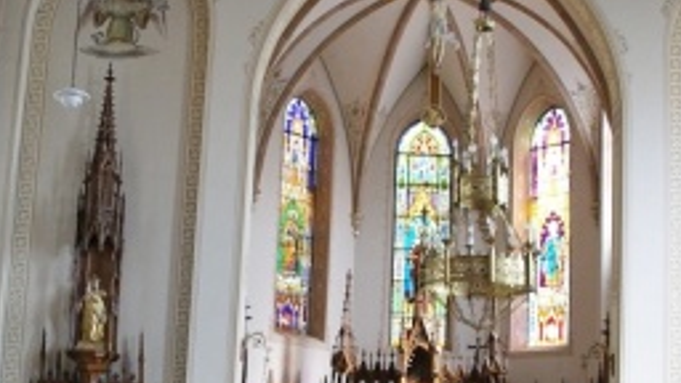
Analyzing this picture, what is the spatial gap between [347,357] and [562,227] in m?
5.40

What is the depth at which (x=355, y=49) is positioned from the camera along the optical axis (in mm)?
26230

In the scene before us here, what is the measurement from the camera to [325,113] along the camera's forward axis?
2687cm

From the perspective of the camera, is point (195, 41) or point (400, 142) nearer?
point (195, 41)

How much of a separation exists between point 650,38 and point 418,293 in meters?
5.94

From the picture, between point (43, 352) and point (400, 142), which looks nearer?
point (43, 352)

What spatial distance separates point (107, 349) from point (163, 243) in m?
1.83

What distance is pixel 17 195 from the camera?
59.4 ft

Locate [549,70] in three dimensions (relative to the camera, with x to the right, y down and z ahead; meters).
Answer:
(4.15, -2.39, 24.63)

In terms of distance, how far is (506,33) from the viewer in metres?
25.6

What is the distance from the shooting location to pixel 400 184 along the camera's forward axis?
27.7 m

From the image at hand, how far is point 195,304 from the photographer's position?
17756 mm

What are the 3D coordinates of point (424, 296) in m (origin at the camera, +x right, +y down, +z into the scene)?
(1.45, 1.83, 21.15)

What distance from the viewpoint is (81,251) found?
58.0 feet

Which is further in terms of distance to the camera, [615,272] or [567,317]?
[567,317]

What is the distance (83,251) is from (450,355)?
31.7 ft

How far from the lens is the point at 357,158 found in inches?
1068

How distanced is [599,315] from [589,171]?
117 inches

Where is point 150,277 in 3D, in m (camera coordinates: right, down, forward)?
(-2.83, 1.29, 17.99)

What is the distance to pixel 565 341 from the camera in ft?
81.4

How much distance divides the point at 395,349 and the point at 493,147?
873 centimetres
